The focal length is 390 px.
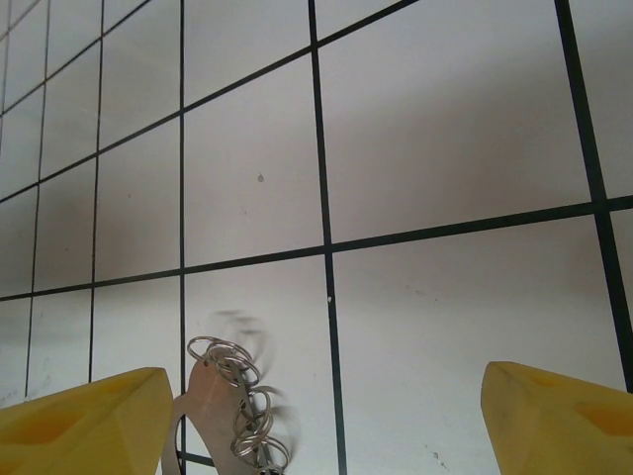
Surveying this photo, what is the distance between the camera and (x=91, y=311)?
0.913 ft

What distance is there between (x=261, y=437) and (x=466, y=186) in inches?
5.67

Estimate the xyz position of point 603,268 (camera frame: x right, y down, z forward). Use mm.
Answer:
(88, 8, 119)

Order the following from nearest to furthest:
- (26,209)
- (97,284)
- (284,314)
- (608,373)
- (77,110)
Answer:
(608,373) → (284,314) → (97,284) → (77,110) → (26,209)

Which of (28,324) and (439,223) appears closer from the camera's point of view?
(439,223)

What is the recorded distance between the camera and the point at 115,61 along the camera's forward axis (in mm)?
297

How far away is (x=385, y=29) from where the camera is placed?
170 millimetres

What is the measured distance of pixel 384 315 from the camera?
156mm

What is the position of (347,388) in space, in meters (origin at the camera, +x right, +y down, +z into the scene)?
(0.013, 0.061, 0.161)

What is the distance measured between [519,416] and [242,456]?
0.494 feet

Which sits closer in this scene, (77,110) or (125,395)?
(125,395)

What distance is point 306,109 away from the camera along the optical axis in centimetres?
18.9

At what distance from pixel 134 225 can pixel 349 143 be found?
0.165 meters

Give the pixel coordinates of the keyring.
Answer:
(213, 406)

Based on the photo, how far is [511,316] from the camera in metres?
0.131

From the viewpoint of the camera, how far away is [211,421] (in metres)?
0.201

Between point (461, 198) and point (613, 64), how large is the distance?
2.40 inches

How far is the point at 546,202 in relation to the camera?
5.07 inches
